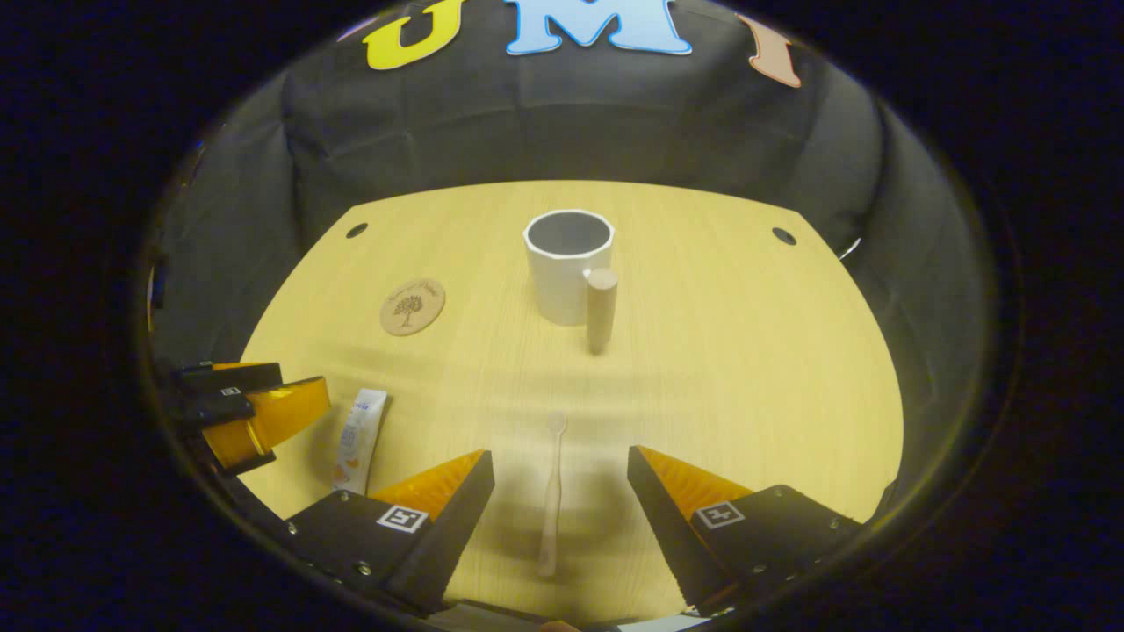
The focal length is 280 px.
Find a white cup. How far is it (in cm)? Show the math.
Pixel: (569, 266)
Edges: (530, 268), (608, 268)
Apparent size = 608 − 530 = 78 px
Real size ≈ 6.7 cm
Depth = focal length × real size ÷ apparent size = 280 × 6.7 ÷ 78 = 24.1 cm
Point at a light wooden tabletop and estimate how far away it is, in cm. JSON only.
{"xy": [746, 369], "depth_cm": 24.8}
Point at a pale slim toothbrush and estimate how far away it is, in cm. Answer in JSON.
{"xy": [552, 496], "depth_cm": 18.7}
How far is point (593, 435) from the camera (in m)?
0.220
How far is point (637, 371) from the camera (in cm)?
25.7
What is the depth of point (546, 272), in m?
0.237
